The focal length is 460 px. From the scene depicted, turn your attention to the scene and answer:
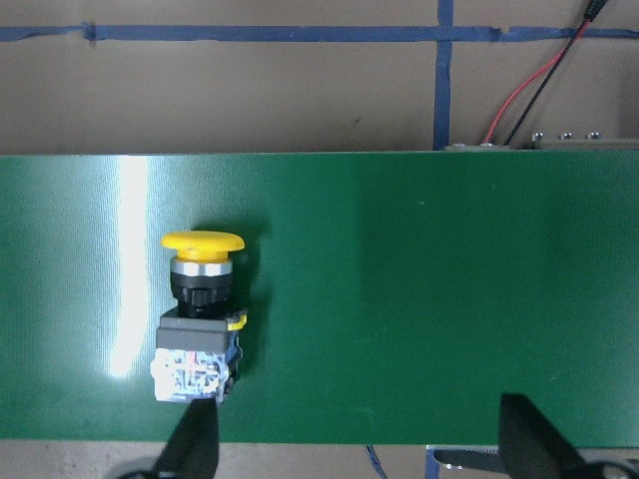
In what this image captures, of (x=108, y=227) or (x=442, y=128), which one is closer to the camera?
(x=108, y=227)

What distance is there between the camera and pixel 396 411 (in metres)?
0.238

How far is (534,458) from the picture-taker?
0.121m

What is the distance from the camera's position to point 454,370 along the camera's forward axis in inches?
9.34

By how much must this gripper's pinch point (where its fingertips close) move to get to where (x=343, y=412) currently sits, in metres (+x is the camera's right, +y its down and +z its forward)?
(0.000, 0.031, 0.079)

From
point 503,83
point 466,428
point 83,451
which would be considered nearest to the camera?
point 466,428

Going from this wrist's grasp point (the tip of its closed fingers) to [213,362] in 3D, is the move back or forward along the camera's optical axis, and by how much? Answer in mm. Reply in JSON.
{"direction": "forward", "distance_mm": 54}

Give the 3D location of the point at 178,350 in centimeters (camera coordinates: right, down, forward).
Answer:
(-6.6, 5.1, 21.4)

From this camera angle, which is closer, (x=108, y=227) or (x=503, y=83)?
(x=108, y=227)

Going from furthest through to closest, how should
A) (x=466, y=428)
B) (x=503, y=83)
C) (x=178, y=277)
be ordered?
(x=503, y=83)
(x=466, y=428)
(x=178, y=277)

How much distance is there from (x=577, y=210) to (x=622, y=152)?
3.6 centimetres

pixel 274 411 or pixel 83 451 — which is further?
pixel 83 451

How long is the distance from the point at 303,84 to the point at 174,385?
0.656 feet

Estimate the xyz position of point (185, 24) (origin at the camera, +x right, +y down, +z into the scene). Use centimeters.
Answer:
(-9.0, -14.2, 30.6)

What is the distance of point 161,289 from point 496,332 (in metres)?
0.174

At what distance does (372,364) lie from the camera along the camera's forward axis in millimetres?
239

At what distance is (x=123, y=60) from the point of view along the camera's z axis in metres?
0.308

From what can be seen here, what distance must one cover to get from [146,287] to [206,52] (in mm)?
163

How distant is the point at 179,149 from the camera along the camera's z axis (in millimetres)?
308

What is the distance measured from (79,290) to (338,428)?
15.3 centimetres

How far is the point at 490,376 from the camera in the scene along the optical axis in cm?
23.7

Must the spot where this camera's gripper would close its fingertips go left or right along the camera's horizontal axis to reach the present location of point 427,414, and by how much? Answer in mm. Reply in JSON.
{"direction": "right", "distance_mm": 43}

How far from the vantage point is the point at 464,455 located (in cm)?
26.1

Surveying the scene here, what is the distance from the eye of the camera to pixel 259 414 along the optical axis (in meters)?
0.240

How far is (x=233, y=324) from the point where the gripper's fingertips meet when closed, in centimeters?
8.4

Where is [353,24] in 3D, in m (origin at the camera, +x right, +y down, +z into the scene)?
(0.021, -0.140, 0.303)

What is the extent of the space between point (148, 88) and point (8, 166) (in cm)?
10.3
